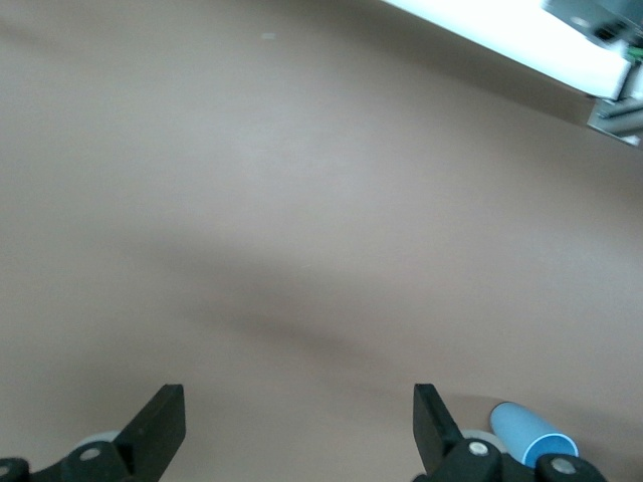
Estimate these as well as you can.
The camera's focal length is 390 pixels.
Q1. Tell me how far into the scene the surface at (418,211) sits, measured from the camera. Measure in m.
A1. 0.544 m

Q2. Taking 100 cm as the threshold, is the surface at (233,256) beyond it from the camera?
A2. no

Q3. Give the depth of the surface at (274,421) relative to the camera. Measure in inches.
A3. 22.1 in

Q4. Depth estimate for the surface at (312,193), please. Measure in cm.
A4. 52.5 cm

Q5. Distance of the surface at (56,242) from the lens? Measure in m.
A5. 0.499 m

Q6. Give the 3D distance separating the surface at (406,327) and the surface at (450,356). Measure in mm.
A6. 86 mm

